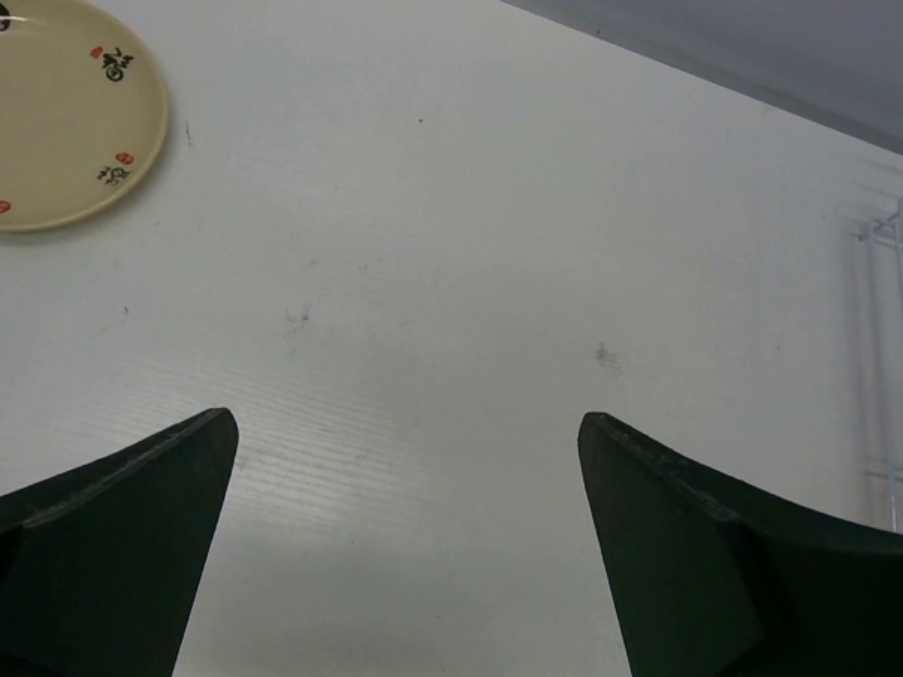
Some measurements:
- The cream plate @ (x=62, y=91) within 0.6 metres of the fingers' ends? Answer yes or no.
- yes
